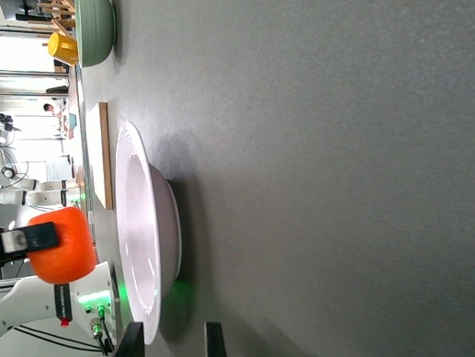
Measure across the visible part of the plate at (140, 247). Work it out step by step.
Physical size ≈ 15.2 cm
Edge pixels: (139, 133), (158, 325)
Size in pixels = √((158 - 139)² + (325 - 133)²) = 193 px
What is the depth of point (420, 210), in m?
0.100
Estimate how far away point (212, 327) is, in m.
0.153
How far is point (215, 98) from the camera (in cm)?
22.4
